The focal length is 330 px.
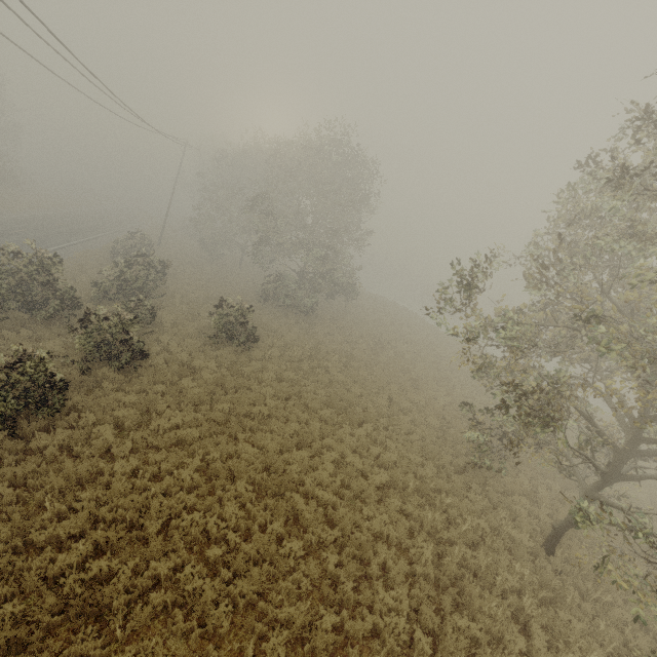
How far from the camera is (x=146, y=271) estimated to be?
66.5ft

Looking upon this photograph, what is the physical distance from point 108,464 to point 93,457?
3.14 feet

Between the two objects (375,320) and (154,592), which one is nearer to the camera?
(154,592)

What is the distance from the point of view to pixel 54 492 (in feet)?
26.1

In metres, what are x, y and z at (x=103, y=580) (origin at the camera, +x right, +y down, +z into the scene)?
(-4.49, 5.02, 6.54)

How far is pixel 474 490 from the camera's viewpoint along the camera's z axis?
41.5 ft

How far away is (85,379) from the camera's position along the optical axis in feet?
40.9

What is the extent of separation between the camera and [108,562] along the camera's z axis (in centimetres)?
704

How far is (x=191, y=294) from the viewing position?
24203 mm

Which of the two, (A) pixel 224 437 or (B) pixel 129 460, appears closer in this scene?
(B) pixel 129 460

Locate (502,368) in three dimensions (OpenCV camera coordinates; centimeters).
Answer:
(704, 160, 1330)

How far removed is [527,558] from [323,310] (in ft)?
78.8

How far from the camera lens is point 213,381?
14.2 m

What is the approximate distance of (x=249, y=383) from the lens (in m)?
15.3

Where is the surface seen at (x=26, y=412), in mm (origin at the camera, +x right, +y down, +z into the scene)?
(-9311, 2577, 10117)

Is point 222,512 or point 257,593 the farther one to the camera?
point 222,512

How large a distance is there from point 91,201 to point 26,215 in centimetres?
2588

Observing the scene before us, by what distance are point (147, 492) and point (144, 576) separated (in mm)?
2203

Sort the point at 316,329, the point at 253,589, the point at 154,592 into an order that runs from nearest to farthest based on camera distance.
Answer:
the point at 154,592 → the point at 253,589 → the point at 316,329

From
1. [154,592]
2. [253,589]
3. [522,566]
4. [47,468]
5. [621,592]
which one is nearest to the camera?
[154,592]

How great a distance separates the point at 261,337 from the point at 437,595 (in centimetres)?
1573
